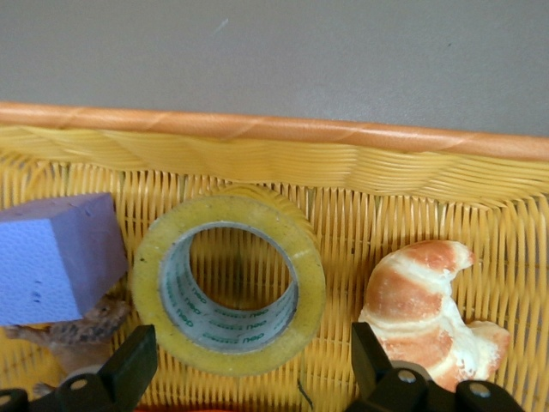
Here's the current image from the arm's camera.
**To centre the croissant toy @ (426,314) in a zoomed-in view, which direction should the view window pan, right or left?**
right

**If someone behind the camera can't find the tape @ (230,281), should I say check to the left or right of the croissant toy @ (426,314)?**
left

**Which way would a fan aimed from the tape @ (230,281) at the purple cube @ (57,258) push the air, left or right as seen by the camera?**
left

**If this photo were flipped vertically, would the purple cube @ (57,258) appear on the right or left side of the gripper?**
left

